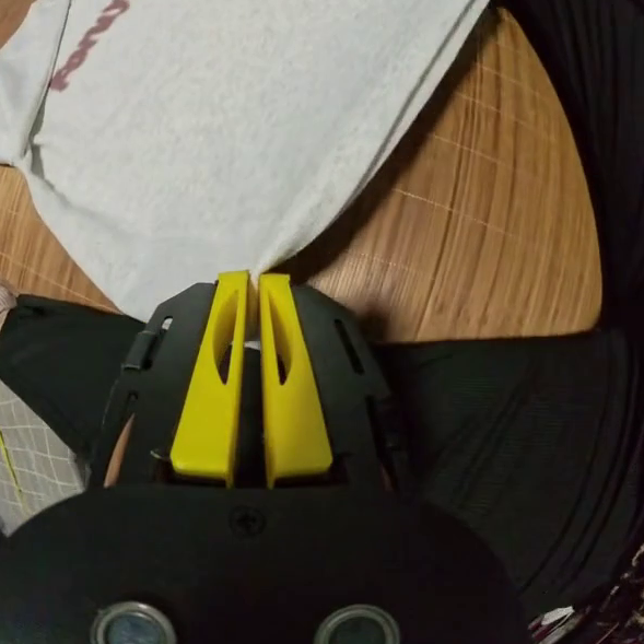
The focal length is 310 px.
[request] So how far is the point at <400, 510> from the point at <194, 537>? (Unit: meters) A rough figure will do. Reply in plain English.
[reply] The distance of the point at <400, 510> from the point at <194, 537> is about 0.04 m.
[request] What distance separates the point at <400, 510> from the camera? (Unit: meters) A rough figure will do. Reply in plain English.
[reply] The camera's distance to the point at <400, 510> comes out to 0.06 m.
[request] Less than 0.1 m from the camera: is that where the point at <116, 512> is?
[reply] Yep
[request] How far are the point at <116, 512> and the point at <227, 540> from each other? (Unit: meters) A rough figure will do. Reply in plain English.
[reply] distance from the point at <116, 512> to the point at <227, 540> is roughly 0.02 m
[request] Distance of the point at <227, 540> from camera < 0.09 m?
[reply] Yep
